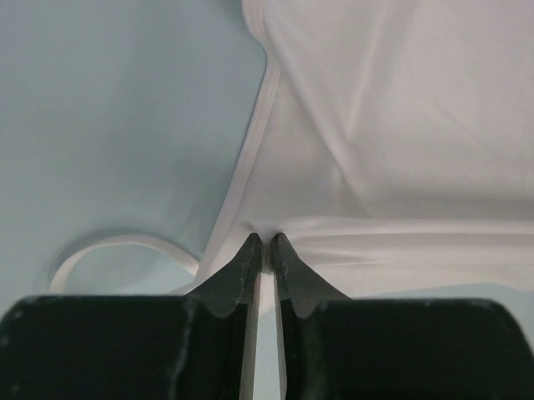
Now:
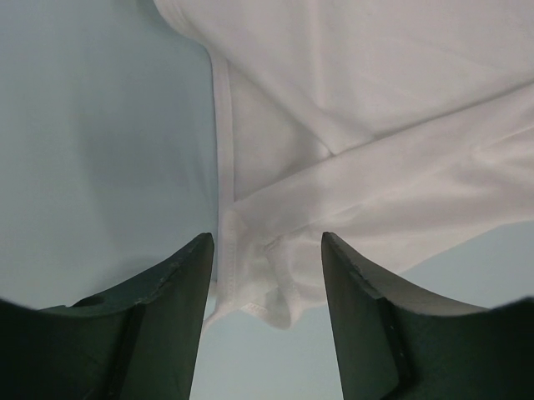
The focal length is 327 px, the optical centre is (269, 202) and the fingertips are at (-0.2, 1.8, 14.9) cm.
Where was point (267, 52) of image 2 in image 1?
[319, 76]
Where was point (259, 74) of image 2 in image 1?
[307, 93]
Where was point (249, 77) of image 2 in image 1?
[296, 92]
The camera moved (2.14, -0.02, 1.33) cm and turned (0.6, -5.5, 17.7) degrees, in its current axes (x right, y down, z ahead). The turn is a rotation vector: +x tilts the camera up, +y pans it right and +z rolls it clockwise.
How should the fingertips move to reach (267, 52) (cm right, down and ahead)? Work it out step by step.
Match in image 1: (319, 76)
Lens distortion: small
Without the rotation = (319, 76) rotated by (-0.6, 5.5, -17.7) degrees = (310, 64)
Shift in x = 310 - 267 = 43 px
Pixels from centre = 310 - 269 = 41 px
Depth = (focal length * move right - pixels from centre * move ahead) / shift = (327 * 2.14 - 41 * 1.33) / 43 = (699.78 - 54.53) / 43 = 645.25 / 43 = 15.0 cm
Right of the camera = (x - centre x) * depth / focal length = (267 - 269) * 15.0 / 327 = -0.1 cm
Down from the camera = (y - centre y) * depth / focal length = (52 - 202) * 15.0 / 327 = -6.9 cm
Offset = (right, down, depth) - fingertips = (-0.1, -6.9, 15.0) - (-0.2, 1.8, 14.9) = (0.1, -8.7, 0.1) cm
If I closed now, would that point be between the fingertips? no
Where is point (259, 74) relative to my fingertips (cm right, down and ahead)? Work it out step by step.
Match in image 1: (307, 93)
Lens distortion: small
Without the rotation = (307, 93) rotated by (-0.6, 5.5, -17.7) degrees = (304, 84)
Shift in x = 304 - 259 = 45 px
Pixels from centre = 304 - 269 = 35 px
Depth = (focal length * move right - pixels from centre * move ahead) / shift = (327 * 2.14 - 35 * 1.33) / 45 = (699.78 - 46.55) / 45 = 653.23 / 45 = 14.5 cm
Right of the camera = (x - centre x) * depth / focal length = (259 - 269) * 14.5 / 327 = -0.4 cm
Down from the camera = (y - centre y) * depth / focal length = (74 - 202) * 14.5 / 327 = -5.7 cm
Offset = (right, down, depth) - fingertips = (-0.4, -5.7, 14.5) - (-0.2, 1.8, 14.9) = (-0.2, -7.5, -0.4) cm
If I closed now, would that point be between the fingertips? no
